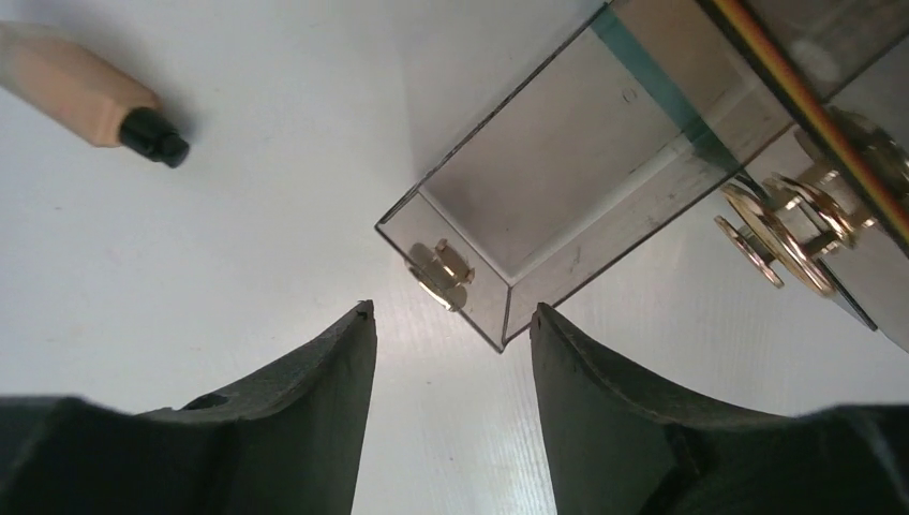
The width across the dark cap at (149, 134) works out to 2.1 cm.
